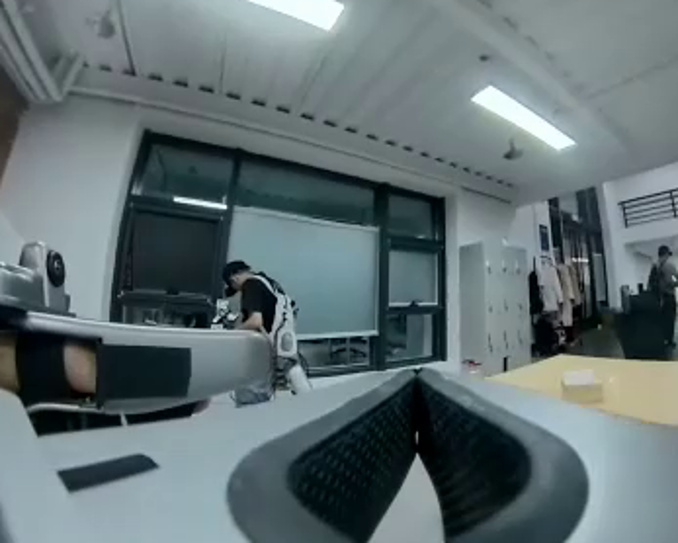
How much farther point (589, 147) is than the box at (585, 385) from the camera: 1.43 m.
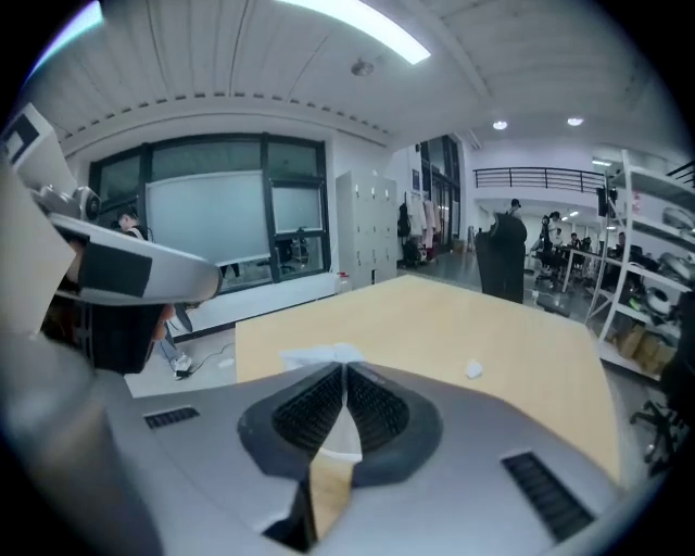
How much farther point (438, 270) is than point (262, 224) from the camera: 0.89 m.
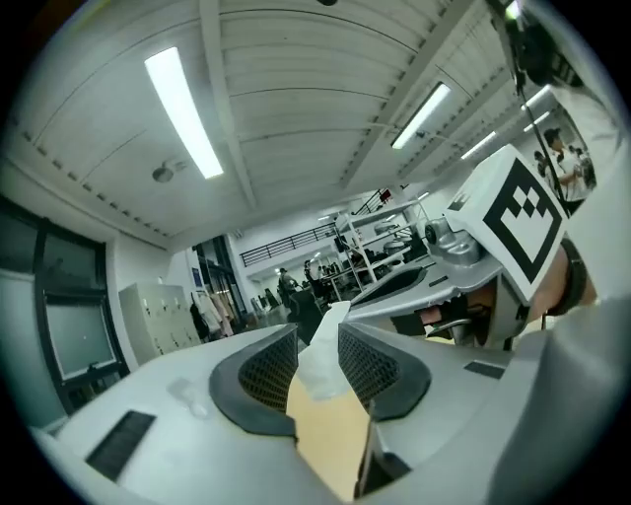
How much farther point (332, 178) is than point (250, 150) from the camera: 1.29 m.
